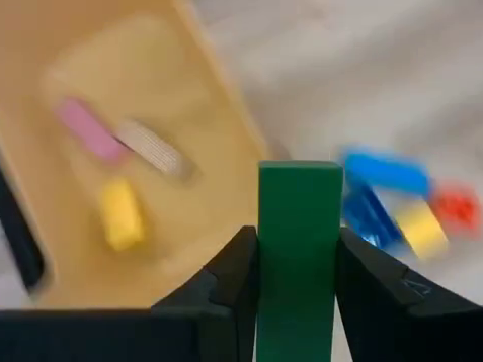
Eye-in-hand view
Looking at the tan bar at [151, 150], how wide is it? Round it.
1 in
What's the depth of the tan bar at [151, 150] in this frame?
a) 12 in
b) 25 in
a
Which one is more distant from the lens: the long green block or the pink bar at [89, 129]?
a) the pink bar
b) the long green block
a
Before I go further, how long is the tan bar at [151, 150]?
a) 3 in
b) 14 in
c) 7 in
a
